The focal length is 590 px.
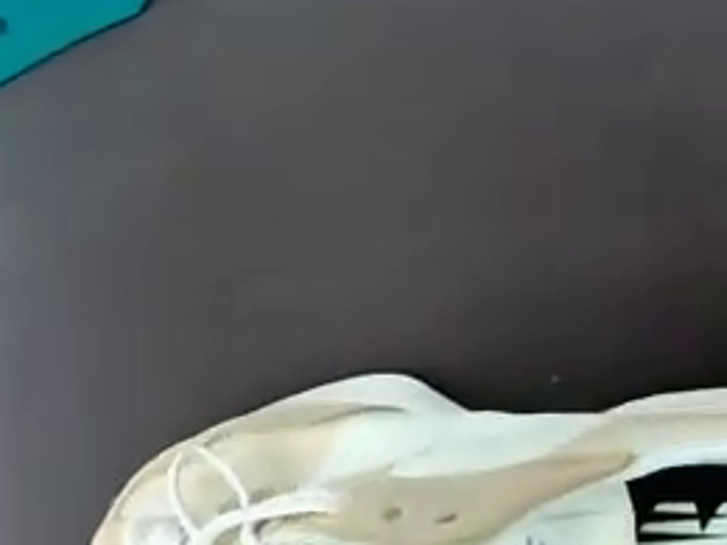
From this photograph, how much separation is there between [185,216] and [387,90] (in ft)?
0.356

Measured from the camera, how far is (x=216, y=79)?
282mm

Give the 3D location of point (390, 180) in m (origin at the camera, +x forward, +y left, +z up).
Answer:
(0.235, -0.010, 0.037)

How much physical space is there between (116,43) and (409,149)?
217 millimetres

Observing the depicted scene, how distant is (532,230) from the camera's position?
0.210 metres

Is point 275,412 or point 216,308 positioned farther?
point 216,308

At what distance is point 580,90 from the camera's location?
8.33 inches

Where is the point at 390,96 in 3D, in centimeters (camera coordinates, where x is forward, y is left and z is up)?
(24.2, -0.8, 7.4)

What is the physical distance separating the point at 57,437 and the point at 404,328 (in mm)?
216

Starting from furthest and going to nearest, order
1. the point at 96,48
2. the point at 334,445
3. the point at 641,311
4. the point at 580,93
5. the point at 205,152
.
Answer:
1. the point at 96,48
2. the point at 205,152
3. the point at 580,93
4. the point at 641,311
5. the point at 334,445

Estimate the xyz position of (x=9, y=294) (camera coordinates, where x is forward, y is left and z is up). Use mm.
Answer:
(330, 228, -2)

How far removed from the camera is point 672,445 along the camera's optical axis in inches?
4.14

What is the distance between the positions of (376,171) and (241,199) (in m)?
0.064

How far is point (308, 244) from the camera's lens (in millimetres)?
244

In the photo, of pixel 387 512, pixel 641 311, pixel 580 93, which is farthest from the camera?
pixel 580 93

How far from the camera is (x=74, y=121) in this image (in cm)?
32.6

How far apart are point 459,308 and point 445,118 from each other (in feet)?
0.252

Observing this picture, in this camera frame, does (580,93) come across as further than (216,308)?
No

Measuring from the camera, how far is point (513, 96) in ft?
0.726

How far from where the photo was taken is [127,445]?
272 millimetres

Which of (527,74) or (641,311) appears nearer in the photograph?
(641,311)

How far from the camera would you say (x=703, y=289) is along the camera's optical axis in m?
0.182

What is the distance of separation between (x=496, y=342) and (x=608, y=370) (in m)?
0.042
